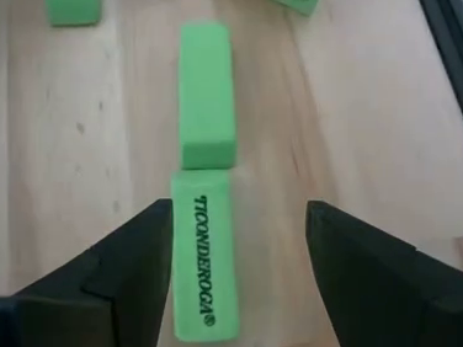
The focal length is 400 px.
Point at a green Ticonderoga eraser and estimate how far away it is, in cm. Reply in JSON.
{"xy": [207, 116], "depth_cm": 15.1}
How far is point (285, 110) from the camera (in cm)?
16.5
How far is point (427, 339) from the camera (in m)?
0.057
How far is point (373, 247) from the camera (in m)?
0.075
